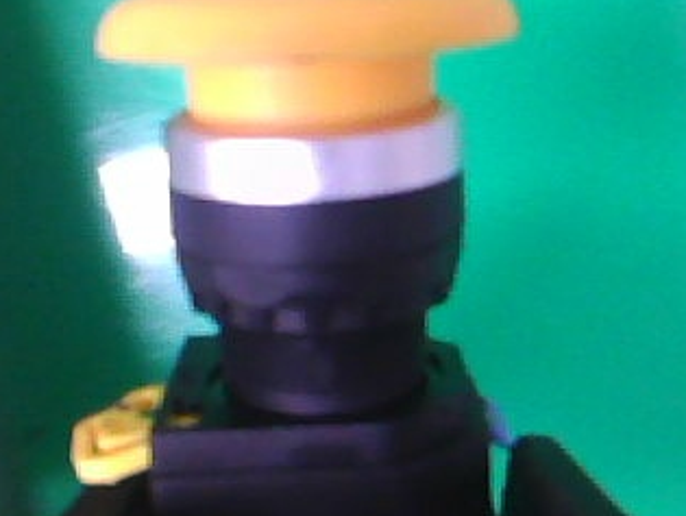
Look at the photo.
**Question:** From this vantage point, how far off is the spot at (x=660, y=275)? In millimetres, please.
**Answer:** 217 millimeters

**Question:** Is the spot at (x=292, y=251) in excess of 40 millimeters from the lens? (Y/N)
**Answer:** Y

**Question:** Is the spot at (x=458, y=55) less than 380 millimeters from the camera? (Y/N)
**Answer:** Y

